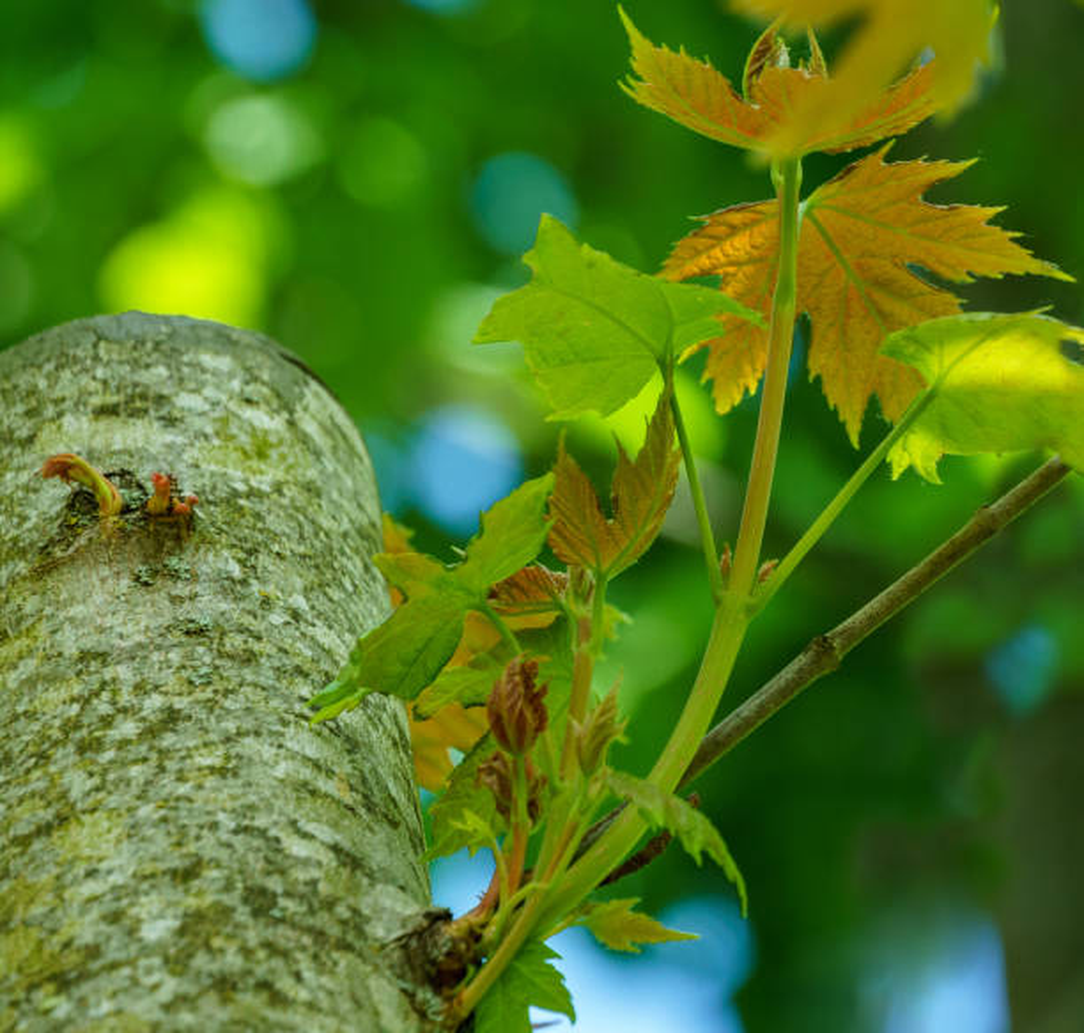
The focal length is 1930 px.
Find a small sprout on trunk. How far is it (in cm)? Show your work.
Location: (85, 479)
Edge pixels: (50, 456), (123, 505)
Size in pixels = sqrt((123 - 50)^2 + (505 - 456)^2) = 88 px
Physical size: about 1.7 cm
Distance from the camera = focal length * physical size / size in pixels = 1930 * 1.7 / 88 = 37.3 cm
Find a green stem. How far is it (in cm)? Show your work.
Location: (737, 578)
Edge pixels: (551, 924), (796, 158)
Size in pixels = sqrt((796 - 551)^2 + (924 - 158)^2) = 804 px
Physical size: about 14.0 cm
Distance from the camera = focal length * physical size / size in pixels = 1930 * 14.0 / 804 = 33.6 cm
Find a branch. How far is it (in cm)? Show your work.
Location: (870, 617)
Edge pixels: (682, 780), (1061, 461)
Size in pixels = sqrt((1061 - 682)^2 + (780 - 461)^2) = 495 px
Physical size: about 9.0 cm
Distance from the camera = focal length * physical size / size in pixels = 1930 * 9.0 / 495 = 35.1 cm
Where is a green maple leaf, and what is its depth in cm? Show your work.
Location: (599, 323)
Edge pixels: (486, 319), (758, 323)
Size in pixels = sqrt((758 - 486)^2 + (323 - 319)^2) = 272 px
Physical size: about 4.8 cm
Distance from the camera = focal length * physical size / size in pixels = 1930 * 4.8 / 272 = 34.1 cm
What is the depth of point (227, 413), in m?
0.420
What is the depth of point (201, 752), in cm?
33.6
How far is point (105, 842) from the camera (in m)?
0.320
